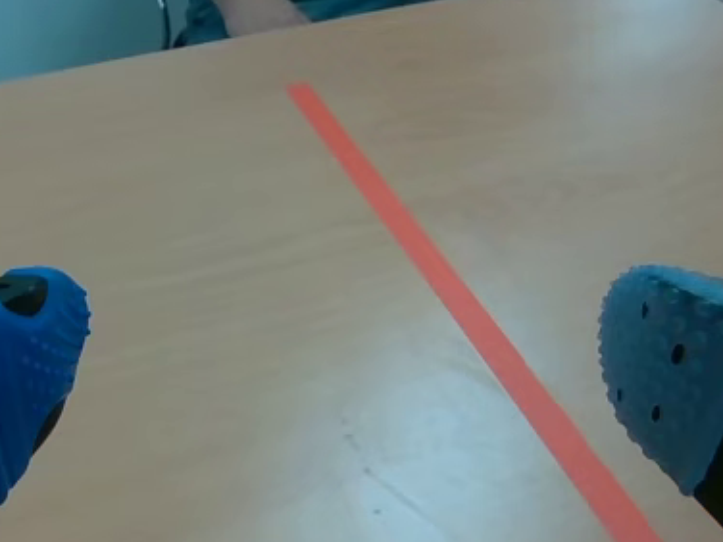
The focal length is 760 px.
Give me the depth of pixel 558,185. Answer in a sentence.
Pixel 558,185 sits about 21 in away.
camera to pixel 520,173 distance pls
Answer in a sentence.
The camera is 21 in from pixel 520,173.
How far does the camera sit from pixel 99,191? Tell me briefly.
Estimated at 19 in.
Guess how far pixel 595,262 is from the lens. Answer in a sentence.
I'd estimate 19 in.
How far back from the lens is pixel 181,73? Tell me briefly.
Somewhere near 24 in.
